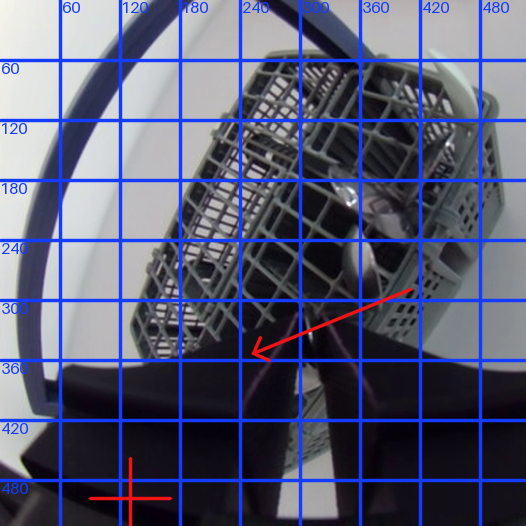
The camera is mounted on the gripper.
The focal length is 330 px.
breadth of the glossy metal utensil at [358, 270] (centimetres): 1.3
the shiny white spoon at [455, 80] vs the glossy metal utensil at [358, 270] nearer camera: shiny white spoon
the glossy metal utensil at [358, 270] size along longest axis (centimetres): 2.6
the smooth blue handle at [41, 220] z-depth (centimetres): 7.9
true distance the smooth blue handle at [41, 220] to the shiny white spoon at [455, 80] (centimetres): 13.9
